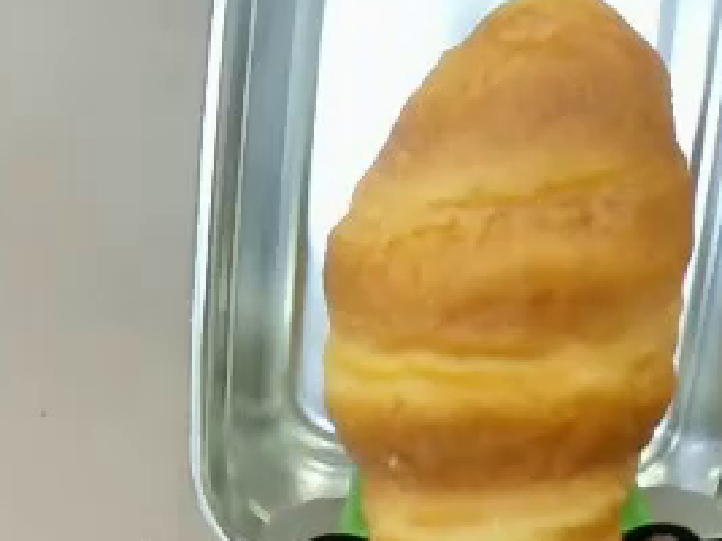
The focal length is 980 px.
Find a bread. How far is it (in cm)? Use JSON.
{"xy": [507, 255], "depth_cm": 10.0}
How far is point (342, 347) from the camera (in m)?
0.11
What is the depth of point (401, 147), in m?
0.11
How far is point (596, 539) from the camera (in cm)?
10.0
